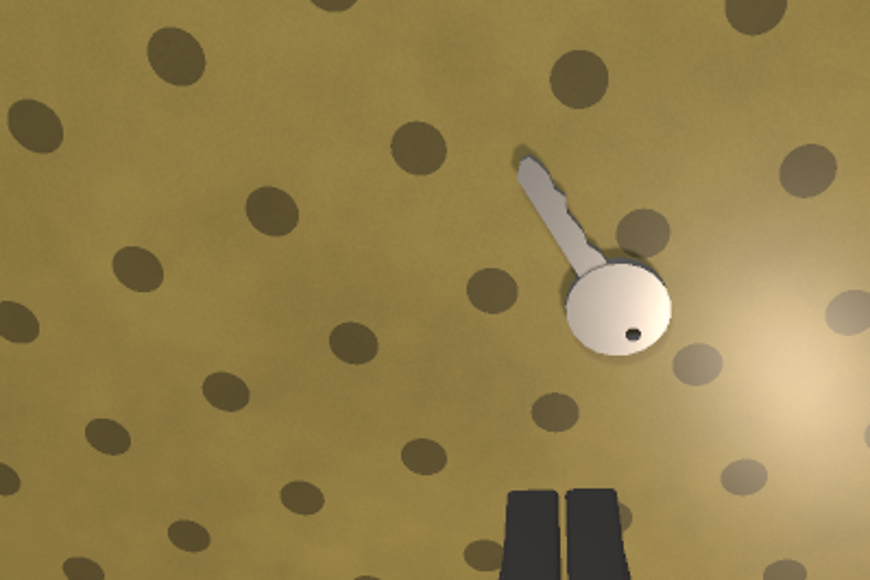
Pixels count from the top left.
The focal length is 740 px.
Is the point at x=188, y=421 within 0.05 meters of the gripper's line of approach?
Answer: no
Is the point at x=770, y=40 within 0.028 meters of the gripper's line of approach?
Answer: no
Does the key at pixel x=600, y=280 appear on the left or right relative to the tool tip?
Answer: right
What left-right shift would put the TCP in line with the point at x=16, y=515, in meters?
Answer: 0.163 meters left
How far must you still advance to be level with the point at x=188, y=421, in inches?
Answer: 3.9 inches
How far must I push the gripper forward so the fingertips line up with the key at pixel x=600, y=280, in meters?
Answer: 0.093 meters
